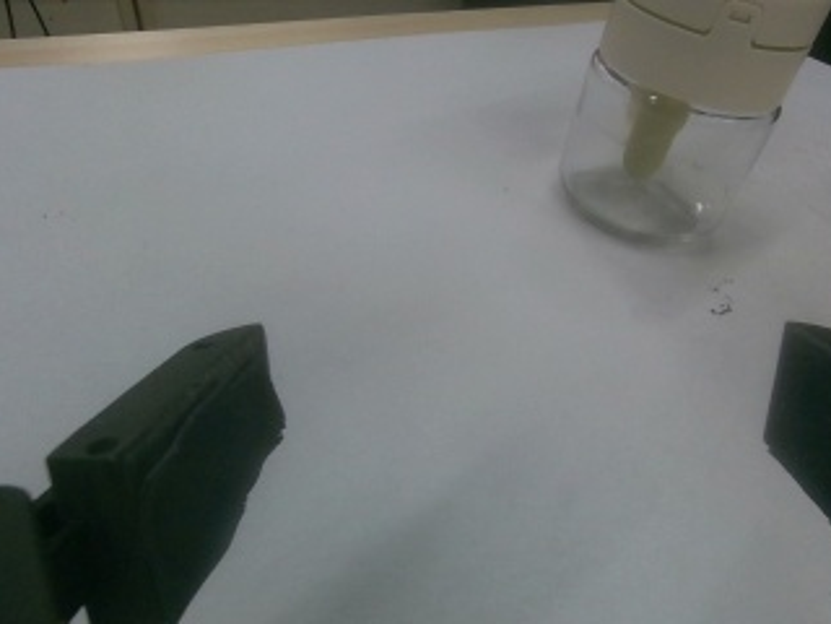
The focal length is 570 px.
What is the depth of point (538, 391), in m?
0.20
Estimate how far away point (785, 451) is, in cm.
9.0
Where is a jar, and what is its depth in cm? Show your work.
Pixel: (666, 170)
Endpoints: (592, 55), (769, 137)
Apparent span = sqrt((769 - 592)**2 + (137 - 55)**2) = 195 px
Physical span ~ 8.3 cm
Depth = focal length * physical span / apparent span = 570 * 8.3 / 195 = 24.3 cm
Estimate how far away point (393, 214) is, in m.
0.26
